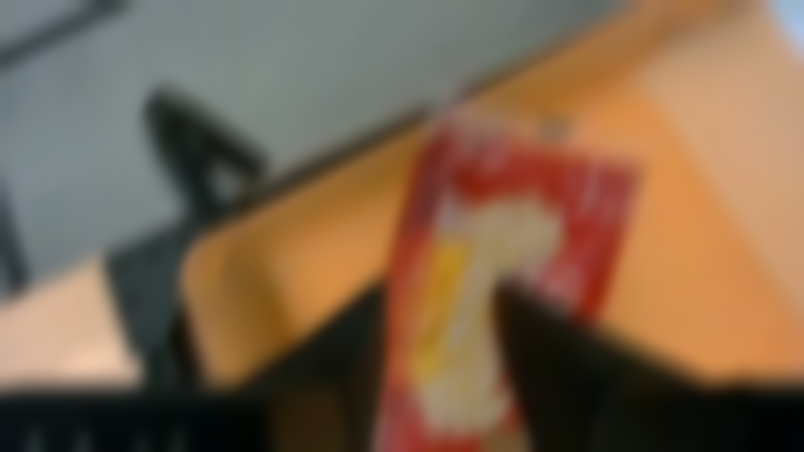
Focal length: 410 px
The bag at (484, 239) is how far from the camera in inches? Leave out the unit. 6.4
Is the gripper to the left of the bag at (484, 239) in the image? yes
